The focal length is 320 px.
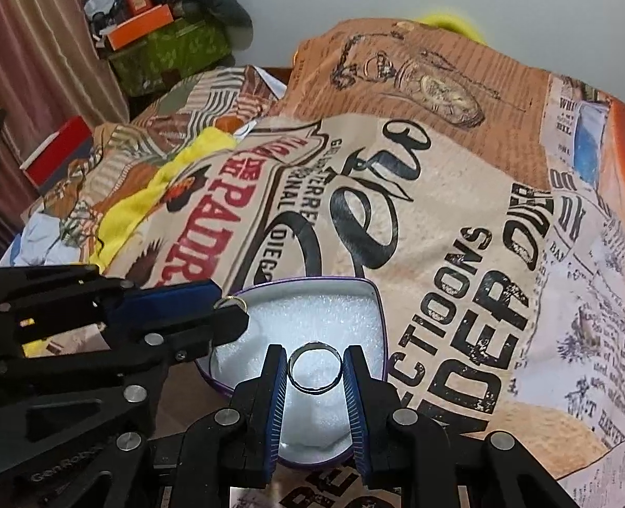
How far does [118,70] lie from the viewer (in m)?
1.174

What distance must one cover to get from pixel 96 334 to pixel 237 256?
114 millimetres

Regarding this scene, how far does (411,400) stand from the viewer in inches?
6.24

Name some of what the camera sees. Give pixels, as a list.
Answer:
- silver ring [314, 367]

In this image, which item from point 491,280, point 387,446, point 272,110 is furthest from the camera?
point 272,110

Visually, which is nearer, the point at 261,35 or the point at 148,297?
the point at 148,297

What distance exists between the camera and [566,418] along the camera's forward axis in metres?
0.114

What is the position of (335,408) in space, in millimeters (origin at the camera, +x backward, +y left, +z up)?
(-138, -11, -72)

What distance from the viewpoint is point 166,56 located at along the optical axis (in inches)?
42.48

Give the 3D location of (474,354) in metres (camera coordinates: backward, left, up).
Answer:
(-0.171, -0.099, -0.060)

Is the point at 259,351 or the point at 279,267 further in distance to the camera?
the point at 279,267

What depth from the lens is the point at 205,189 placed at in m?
0.244

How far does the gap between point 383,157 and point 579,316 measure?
0.203 metres

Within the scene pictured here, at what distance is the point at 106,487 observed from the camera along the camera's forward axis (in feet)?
0.152

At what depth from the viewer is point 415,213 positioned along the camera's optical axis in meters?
0.209

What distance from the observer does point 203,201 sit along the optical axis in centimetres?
23.4

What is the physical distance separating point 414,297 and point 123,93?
1.757m

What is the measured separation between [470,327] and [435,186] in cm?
11.8
